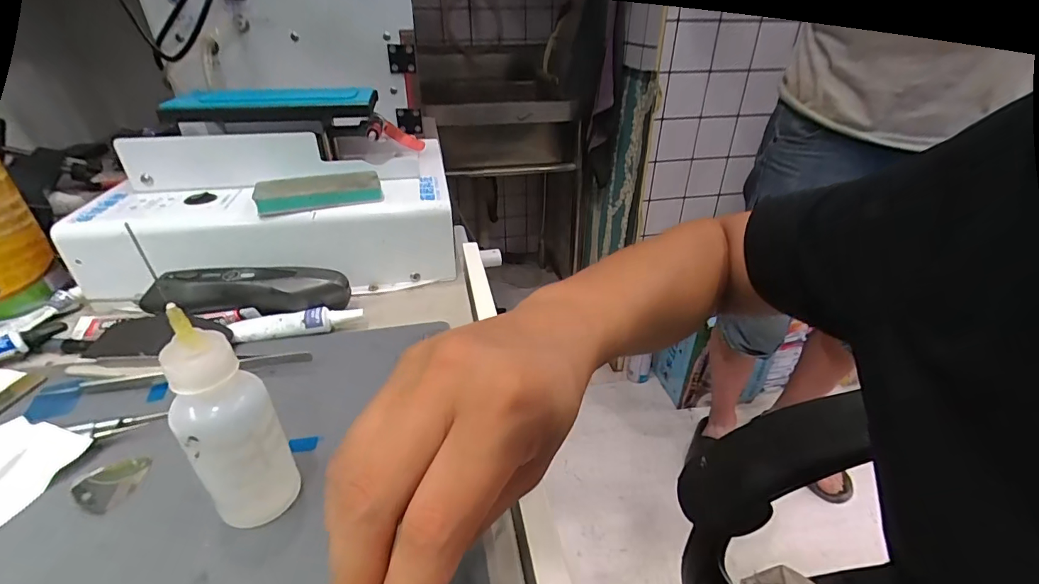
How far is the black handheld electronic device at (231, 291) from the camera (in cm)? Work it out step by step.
Opposite edges: (145, 291), (351, 291)
Real span ≈ 15.3 cm
Span in pixels = 351 - 145 = 206 px
Focal length ≈ 460 px
Distance = focal length * real span / span in pixels = 460 * 15.3 / 206 = 34.2 cm
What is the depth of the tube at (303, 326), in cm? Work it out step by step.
Opposite edges: (233, 334), (363, 314)
Real span ≈ 9.4 cm
Span in pixels = sqrt((363 - 233)^2 + (334 - 314)^2) = 132 px
Distance = focal length * real span / span in pixels = 460 * 9.4 / 132 = 32.8 cm
